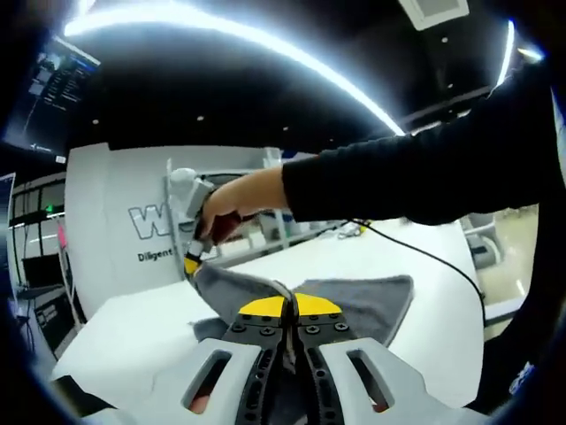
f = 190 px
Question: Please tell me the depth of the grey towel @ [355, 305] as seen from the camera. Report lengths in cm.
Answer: 30.2

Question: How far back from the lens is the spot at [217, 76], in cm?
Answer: 186.6

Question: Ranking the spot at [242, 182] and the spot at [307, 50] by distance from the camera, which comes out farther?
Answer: spot at [307, 50]

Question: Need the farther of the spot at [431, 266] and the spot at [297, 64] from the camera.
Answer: spot at [297, 64]

